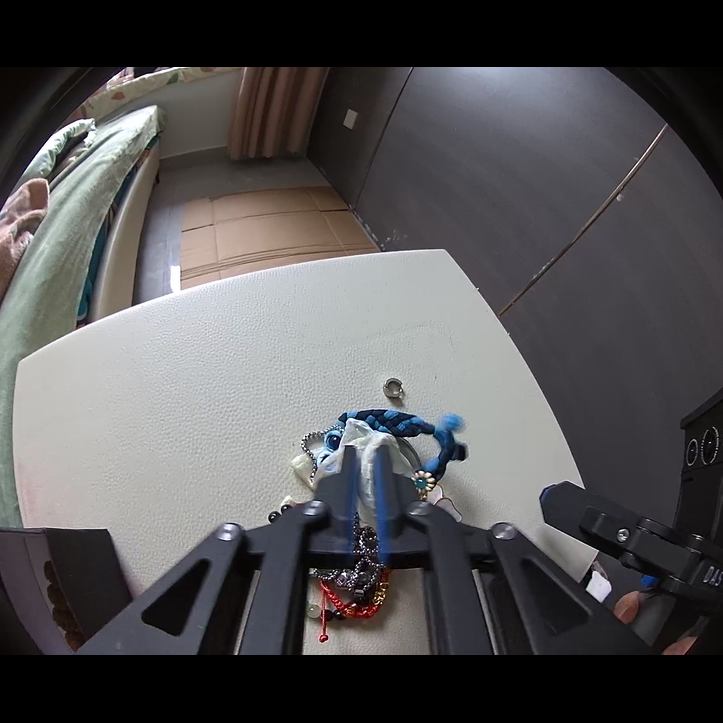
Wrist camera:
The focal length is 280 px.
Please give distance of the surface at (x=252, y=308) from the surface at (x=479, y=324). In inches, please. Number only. 7.4
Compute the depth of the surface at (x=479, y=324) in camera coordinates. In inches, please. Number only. 9.0
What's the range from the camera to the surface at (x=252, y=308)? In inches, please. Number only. 6.9
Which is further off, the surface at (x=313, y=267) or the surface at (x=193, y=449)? surface at (x=313, y=267)
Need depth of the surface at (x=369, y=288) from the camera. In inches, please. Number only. 8.3
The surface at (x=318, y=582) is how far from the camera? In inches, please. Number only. 4.6
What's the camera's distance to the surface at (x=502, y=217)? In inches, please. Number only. 19.4
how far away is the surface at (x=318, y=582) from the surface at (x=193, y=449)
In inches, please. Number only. 3.8
